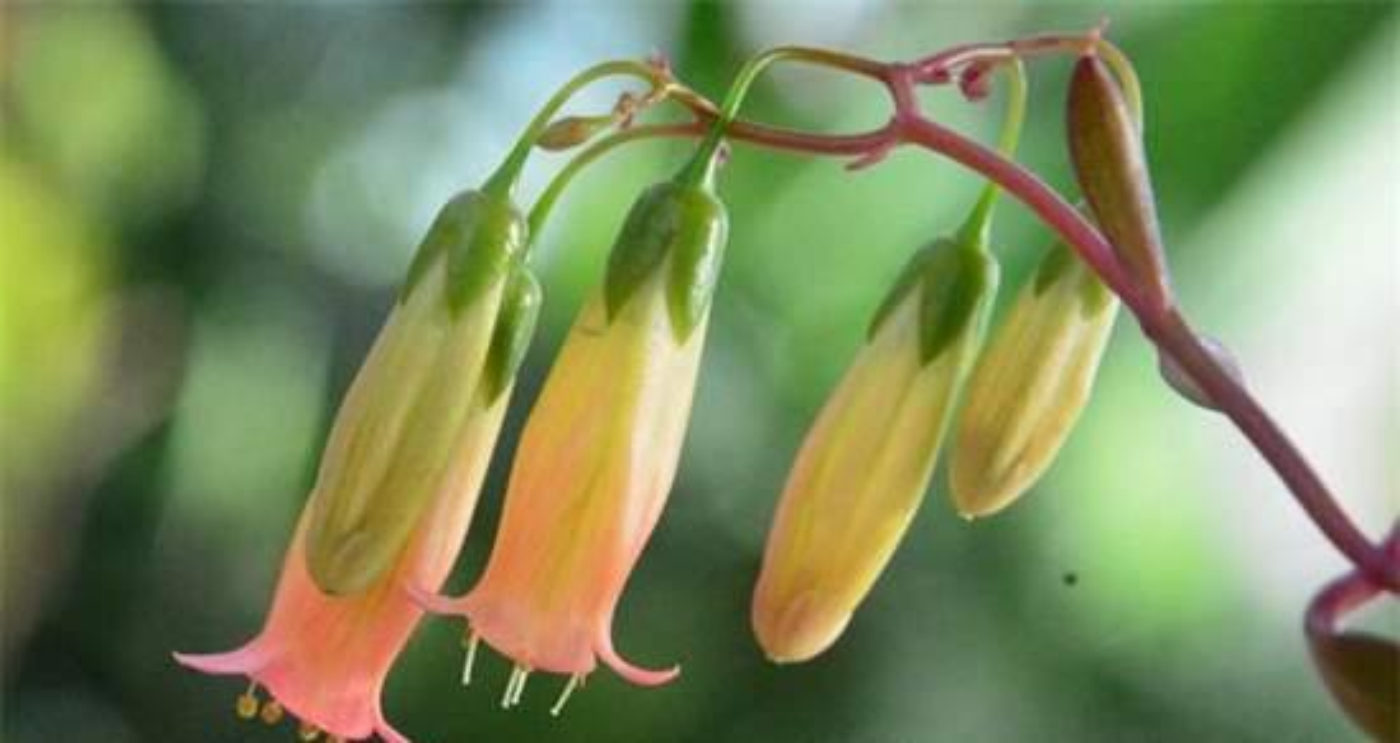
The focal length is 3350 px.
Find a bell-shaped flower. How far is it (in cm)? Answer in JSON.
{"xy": [599, 451], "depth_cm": 18.2}
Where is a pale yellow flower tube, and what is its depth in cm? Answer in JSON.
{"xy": [869, 464], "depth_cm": 18.3}
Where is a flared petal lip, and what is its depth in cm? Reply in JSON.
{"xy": [596, 645], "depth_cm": 18.3}
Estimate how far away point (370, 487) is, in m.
0.175
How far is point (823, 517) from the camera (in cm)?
18.2
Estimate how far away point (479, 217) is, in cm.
17.7
